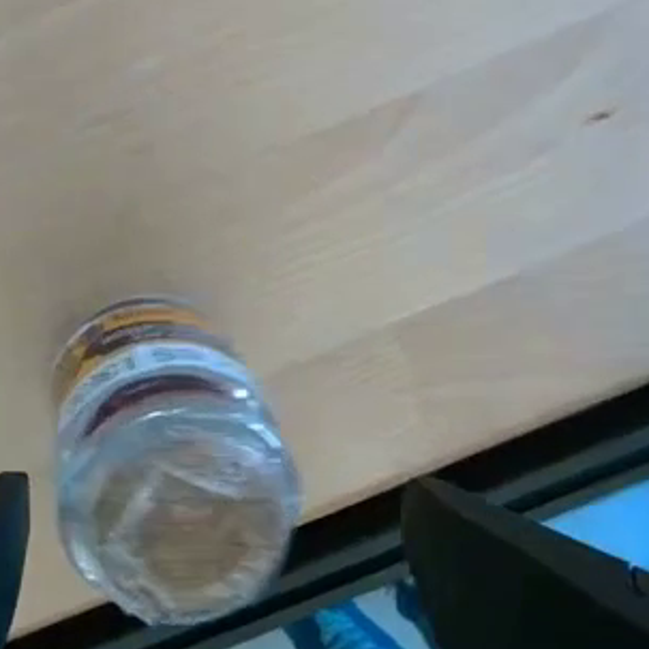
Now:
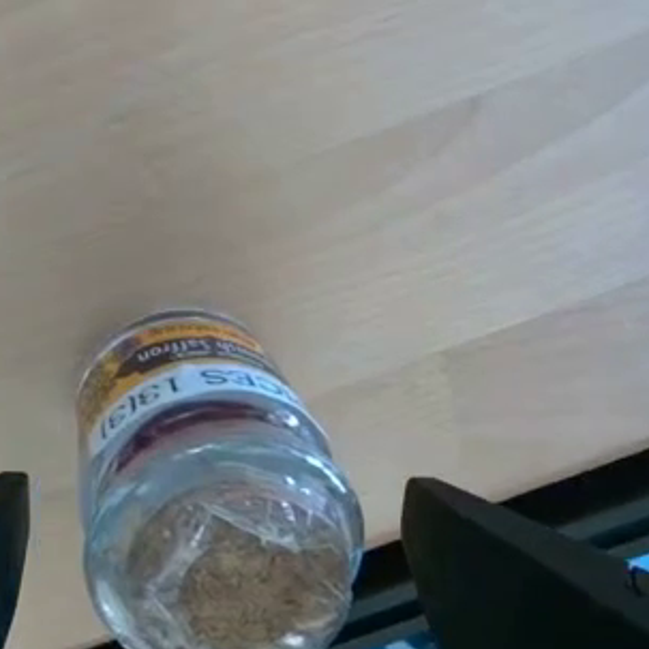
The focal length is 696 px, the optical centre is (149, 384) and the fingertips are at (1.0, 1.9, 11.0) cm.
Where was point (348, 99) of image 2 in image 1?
[300, 98]
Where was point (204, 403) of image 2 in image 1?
[157, 377]
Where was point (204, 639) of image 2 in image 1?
[164, 579]
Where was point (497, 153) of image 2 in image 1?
[437, 141]
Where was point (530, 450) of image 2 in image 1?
[479, 411]
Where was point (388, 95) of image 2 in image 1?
[335, 94]
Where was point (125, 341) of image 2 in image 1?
[91, 327]
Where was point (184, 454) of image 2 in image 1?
[139, 421]
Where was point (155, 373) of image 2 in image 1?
[114, 354]
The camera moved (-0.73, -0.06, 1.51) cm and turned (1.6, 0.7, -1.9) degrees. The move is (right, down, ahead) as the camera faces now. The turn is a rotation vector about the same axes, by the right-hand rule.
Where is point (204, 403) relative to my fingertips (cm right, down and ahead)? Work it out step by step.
Same point in image 1: (157, 377)
Lens distortion: small
Without the rotation = (157, 377) rotated by (-1.6, -0.7, 1.9) degrees = (148, 397)
Disparity in x = 148 - 204 = -56 px
Pixels from centre = 148 - 149 = -1 px
Depth = (focal length * move right - pixels from centre * move ahead) / disparity = (696 * (-0.73) - (-1) * 1.51) / (-56) = (-508.08 - (-1.51)) / (-56) = -506.57 / (-56) = 9.0 cm
Right of the camera = (x - centre x) * depth / focal length = (204 - 149) * 9.0 / 696 = 0.7 cm
Down from the camera = (y - centre y) * depth / focal length = (403 - 384) * 9.0 / 696 = 0.2 cm
From the fingertips = (right, down, depth) - fingertips = (0.7, 0.2, 9.0) - (1.0, 1.9, 11.0) = (-0.3, -1.7, -2.0) cm
Would the fingertips close on that exact spot? no
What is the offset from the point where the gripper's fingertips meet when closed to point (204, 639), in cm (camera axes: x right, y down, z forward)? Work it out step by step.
Same point in image 1: (164, 579)
Lens distortion: small
Without the rotation = (164, 579) rotated by (-1.6, -0.7, 1.9) degrees = (149, 600)
Disparity in x = 149 - 204 = -55 px
Pixels from centre = 149 - 149 = 0 px
Depth = (focal length * move right - pixels from centre * move ahead) / disparity = (696 * (-0.73) - 0 * 1.51) / (-55) = (-508.08 - 0) / (-55) = -508.08 / (-55) = 9.2 cm
Right of the camera = (x - centre x) * depth / focal length = (204 - 149) * 9.2 / 696 = 0.7 cm
Down from the camera = (y - centre y) * depth / focal length = (639 - 384) * 9.2 / 696 = 3.4 cm
From the fingertips = (right, down, depth) - fingertips = (0.7, 3.4, 9.2) - (1.0, 1.9, 11.0) = (-0.3, 1.5, -1.8) cm
Would the fingertips close on that exact spot? yes
